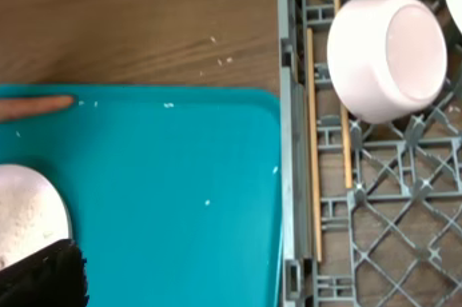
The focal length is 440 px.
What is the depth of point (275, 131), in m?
0.47
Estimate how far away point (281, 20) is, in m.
0.39
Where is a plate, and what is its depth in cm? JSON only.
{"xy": [30, 222], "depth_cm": 47.7}
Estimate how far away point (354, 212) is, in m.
0.42
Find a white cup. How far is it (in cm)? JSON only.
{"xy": [386, 36], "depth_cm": 34.5}
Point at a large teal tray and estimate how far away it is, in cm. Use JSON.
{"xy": [163, 172], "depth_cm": 47.6}
